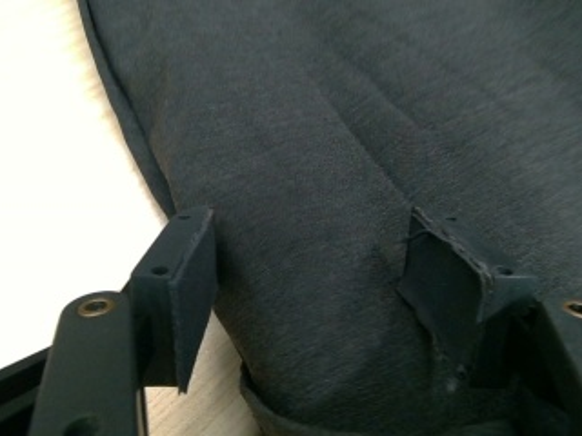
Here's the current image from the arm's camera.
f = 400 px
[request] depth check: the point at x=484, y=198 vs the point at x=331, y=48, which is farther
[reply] point at x=331, y=48
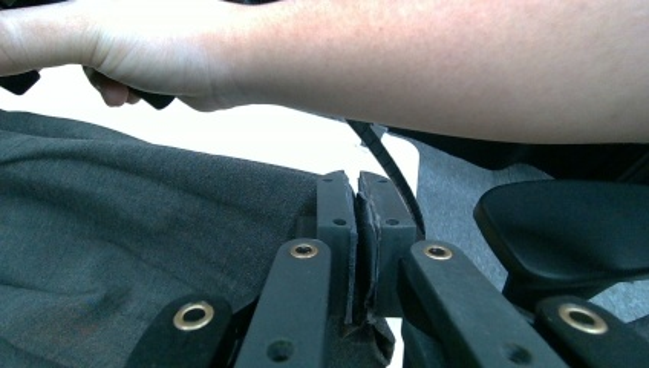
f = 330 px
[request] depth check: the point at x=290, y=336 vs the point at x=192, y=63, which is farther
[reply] point at x=192, y=63
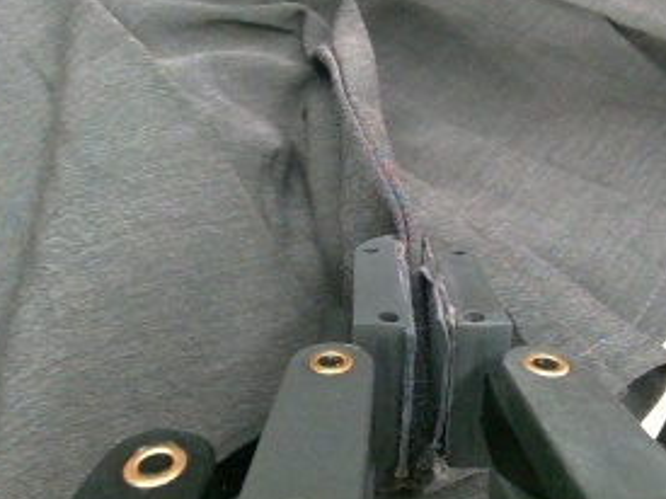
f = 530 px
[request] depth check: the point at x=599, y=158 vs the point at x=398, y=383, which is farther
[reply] point at x=599, y=158
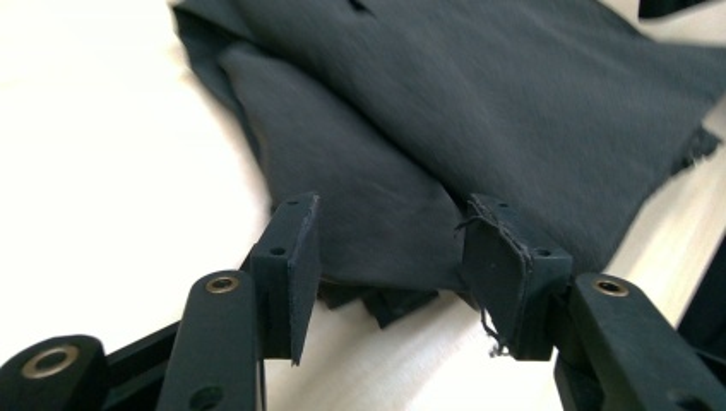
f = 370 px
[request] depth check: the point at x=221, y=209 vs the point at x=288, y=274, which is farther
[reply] point at x=221, y=209
